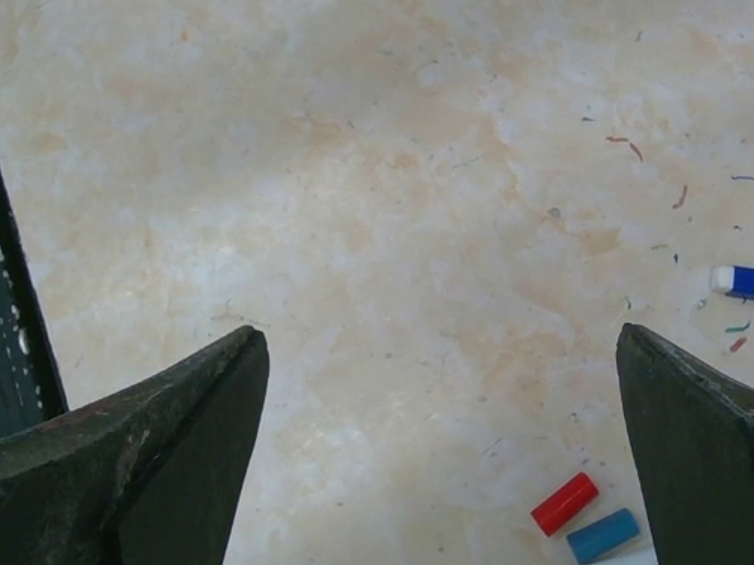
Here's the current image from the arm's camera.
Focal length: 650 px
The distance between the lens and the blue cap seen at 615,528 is 11.0 inches.
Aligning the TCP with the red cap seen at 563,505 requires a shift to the right.
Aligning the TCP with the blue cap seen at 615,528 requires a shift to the right.
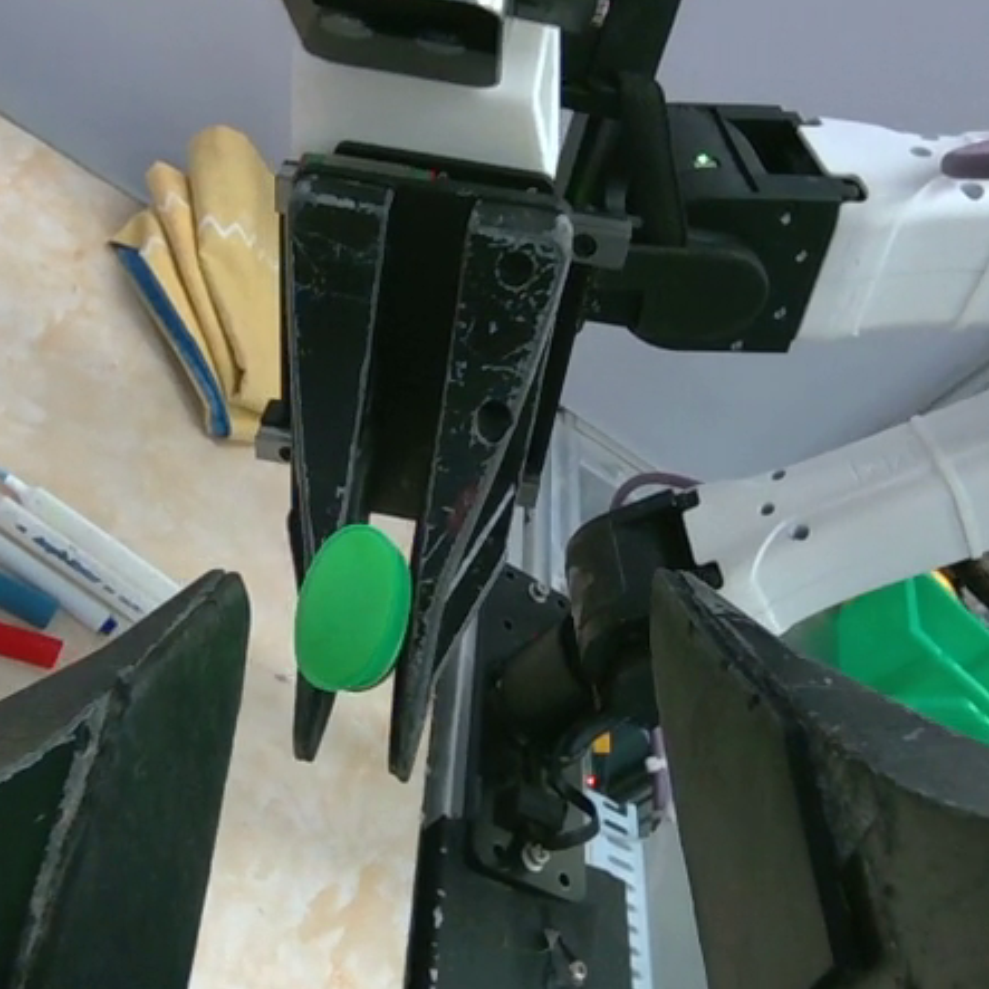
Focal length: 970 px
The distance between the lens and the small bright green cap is 6.8 inches.
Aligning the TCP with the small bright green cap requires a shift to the left.
